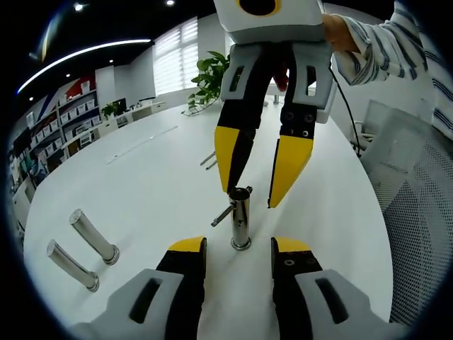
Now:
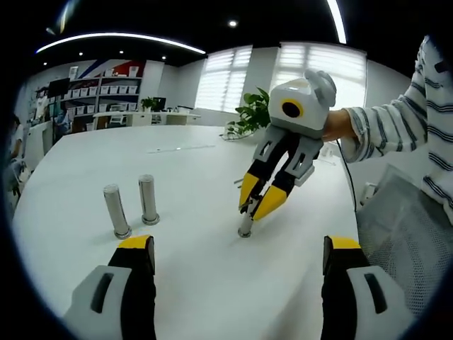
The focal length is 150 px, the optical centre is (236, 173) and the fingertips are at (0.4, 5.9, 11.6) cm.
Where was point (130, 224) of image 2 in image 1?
[94, 270]
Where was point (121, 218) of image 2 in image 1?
[78, 271]
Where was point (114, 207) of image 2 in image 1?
[63, 263]
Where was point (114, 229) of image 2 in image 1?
[82, 284]
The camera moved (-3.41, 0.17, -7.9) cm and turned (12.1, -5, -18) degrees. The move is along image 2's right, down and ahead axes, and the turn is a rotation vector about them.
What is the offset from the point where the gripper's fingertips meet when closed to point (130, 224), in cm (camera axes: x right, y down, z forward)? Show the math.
Match in image 1: (94, 270)
Lens distortion: too large to triangulate
Depth ≈ 15.6 cm
Right of the camera ≈ -14.2 cm
Down from the camera ≈ 6.8 cm
From the fingertips = (right, down, depth) − fingertips = (-14.2, 6.8, 15.6) − (0.4, 5.9, 11.6) = (-14.6, 0.9, 4.0) cm
If I closed now, would that point be between the fingertips? no
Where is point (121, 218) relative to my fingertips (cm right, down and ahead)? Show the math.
Match in image 1: (78, 271)
Lens distortion: too large to triangulate
Depth ≈ 12.8 cm
Right of the camera ≈ -13.1 cm
Down from the camera ≈ 5.2 cm
From the fingertips = (right, down, depth) − fingertips = (-13.1, 5.2, 12.8) − (0.4, 5.9, 11.6) = (-13.5, -0.7, 1.2) cm
If I closed now, would that point be between the fingertips? no
